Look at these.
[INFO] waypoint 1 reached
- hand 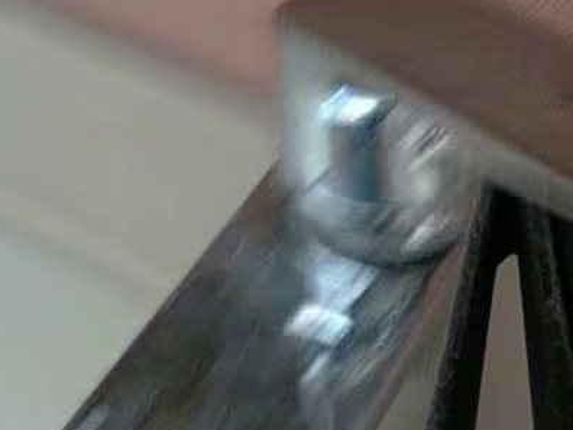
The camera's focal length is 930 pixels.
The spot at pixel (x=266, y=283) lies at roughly 167 mm from the camera.
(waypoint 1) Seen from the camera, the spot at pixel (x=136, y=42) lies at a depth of 303 mm.
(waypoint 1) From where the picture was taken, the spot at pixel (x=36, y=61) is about 317 mm away.
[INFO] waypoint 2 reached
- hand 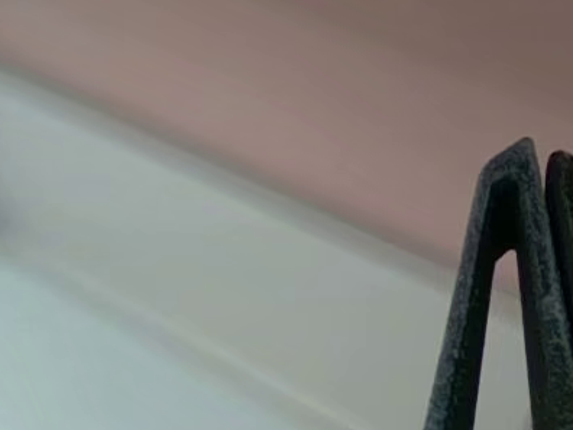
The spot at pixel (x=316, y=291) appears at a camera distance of 342 mm.
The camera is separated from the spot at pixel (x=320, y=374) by 356 mm.
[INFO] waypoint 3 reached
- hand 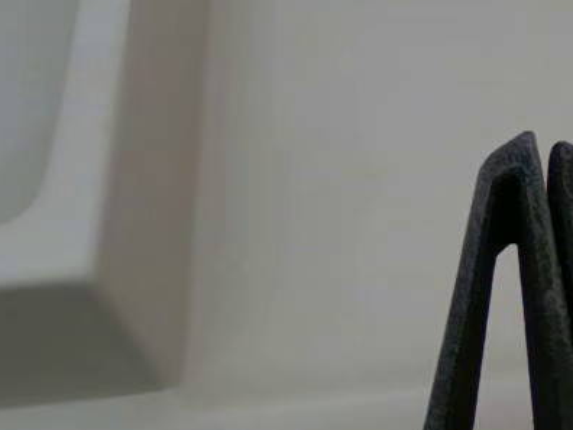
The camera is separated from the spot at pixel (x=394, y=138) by 298 mm.
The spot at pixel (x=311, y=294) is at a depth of 270 mm.
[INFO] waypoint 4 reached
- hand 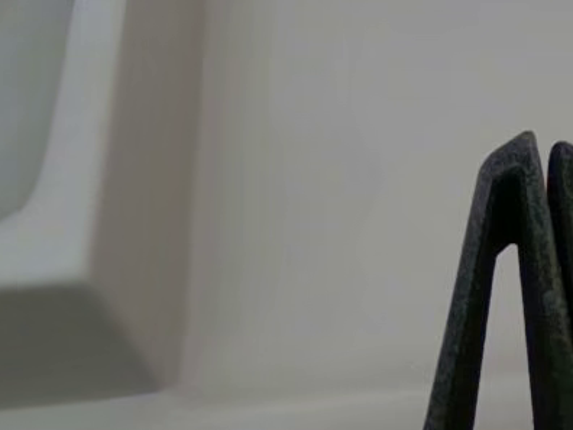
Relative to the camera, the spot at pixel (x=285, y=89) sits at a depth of 318 mm.
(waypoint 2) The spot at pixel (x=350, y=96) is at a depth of 310 mm.
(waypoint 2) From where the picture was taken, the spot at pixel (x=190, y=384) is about 378 mm away.
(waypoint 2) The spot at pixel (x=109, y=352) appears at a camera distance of 395 mm.
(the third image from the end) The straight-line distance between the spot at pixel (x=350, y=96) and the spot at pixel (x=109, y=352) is 156 mm.
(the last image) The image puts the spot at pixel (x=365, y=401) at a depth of 242 mm.
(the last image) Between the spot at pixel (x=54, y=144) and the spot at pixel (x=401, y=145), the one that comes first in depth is the spot at pixel (x=54, y=144).
